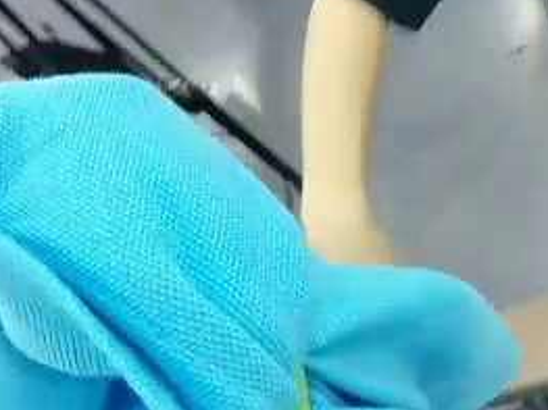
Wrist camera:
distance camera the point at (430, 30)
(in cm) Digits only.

219.7

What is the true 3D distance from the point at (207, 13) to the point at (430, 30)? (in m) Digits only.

0.855

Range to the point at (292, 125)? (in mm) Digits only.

2247

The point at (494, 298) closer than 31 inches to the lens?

No

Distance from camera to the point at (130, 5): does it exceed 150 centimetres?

Yes

